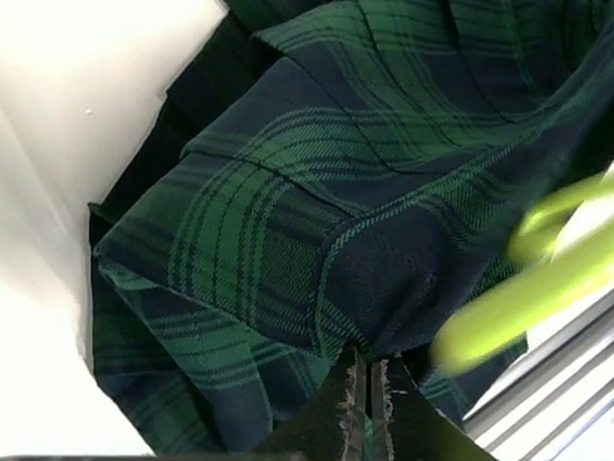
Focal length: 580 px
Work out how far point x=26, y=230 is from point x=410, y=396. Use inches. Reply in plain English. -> From point x=26, y=230 to point x=410, y=396 it is 9.9 in.
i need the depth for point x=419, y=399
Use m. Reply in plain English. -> From where the picture was taken, point x=419, y=399 is about 0.098 m away.
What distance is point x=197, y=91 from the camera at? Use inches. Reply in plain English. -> The range from the camera to point x=197, y=91 is 12.8 in.
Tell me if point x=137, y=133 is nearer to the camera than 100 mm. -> No.
